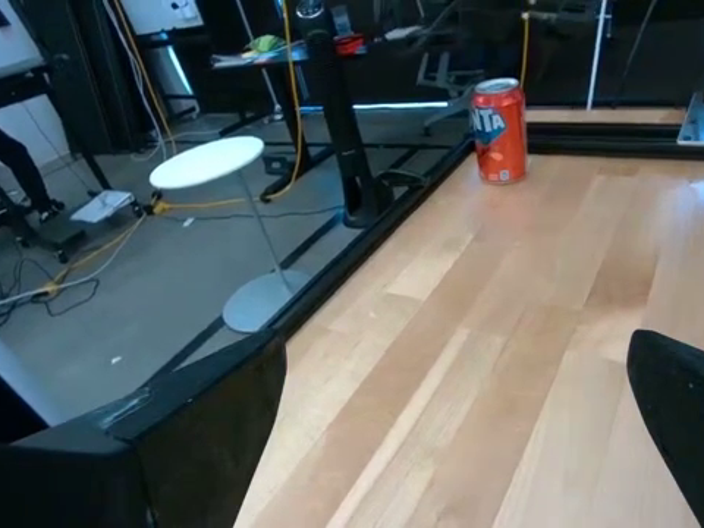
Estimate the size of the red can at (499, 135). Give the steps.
True span ≈ 12.8 cm
Opposite edges: (496, 80), (502, 182)
Apparent span = √((502 - 496)² + (182 - 80)²) = 102 px
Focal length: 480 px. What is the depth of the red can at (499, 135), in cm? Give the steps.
Distance from the camera = focal length · true span / apparent span = 480 · 12.8 / 102 = 60.2 cm
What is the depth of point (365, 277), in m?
0.520
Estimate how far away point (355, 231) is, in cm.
259.9
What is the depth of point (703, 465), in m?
0.081
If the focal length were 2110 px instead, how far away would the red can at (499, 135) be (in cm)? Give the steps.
Distance from the camera = focal length · true span / apparent span = 2110 · 12.8 / 102 = 264.8 cm
